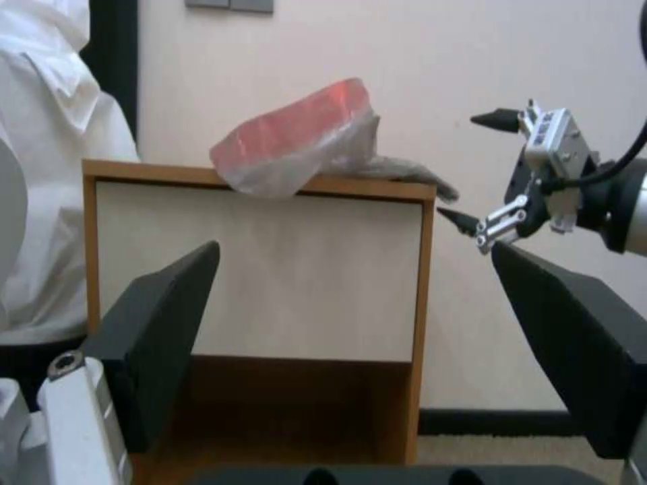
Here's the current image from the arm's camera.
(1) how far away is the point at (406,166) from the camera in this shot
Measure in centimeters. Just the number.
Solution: 39.3
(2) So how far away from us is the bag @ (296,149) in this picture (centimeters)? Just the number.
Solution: 26.6
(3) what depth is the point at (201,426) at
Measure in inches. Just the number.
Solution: 25.0
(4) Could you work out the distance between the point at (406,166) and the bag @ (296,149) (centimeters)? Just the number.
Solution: 17.5
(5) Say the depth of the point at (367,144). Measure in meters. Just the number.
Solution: 0.346
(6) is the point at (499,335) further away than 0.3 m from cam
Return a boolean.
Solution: true
